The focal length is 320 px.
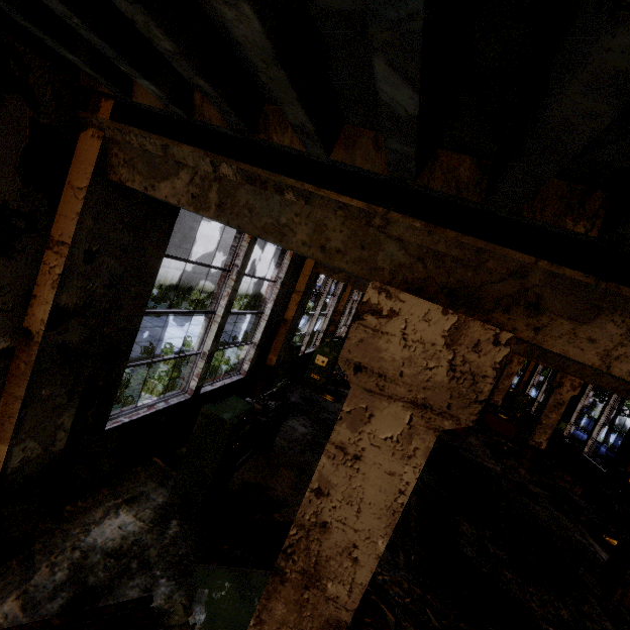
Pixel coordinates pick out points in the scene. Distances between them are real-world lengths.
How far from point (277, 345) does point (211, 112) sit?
6.79 meters

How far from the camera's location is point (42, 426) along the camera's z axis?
3.03 m

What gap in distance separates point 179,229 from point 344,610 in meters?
18.6

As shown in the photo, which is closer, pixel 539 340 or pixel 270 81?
pixel 270 81

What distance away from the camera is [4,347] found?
2.68 meters

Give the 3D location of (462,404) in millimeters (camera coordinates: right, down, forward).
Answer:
(816, 492, 1789)

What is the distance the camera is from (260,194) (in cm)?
216

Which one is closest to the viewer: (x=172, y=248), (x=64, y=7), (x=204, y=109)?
(x=64, y=7)

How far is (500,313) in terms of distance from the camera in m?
1.83

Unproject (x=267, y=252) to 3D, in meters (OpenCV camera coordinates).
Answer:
(-4.16, -5.39, 27.93)

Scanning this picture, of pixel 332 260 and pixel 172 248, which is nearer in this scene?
pixel 332 260

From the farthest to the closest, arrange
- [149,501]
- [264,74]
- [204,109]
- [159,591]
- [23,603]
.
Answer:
1. [149,501]
2. [159,591]
3. [23,603]
4. [204,109]
5. [264,74]

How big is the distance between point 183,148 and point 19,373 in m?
2.36

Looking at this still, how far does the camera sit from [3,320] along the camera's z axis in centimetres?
259

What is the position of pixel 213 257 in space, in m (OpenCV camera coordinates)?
(-6.73, -3.80, 21.39)

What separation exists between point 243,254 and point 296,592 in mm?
4557

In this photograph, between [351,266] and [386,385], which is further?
[351,266]

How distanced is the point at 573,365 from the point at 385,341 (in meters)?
7.05

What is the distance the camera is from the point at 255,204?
2.20 m

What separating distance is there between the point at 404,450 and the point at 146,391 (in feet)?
23.1

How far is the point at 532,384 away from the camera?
22.0 meters

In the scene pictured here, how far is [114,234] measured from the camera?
291 centimetres

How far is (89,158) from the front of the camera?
2.53m
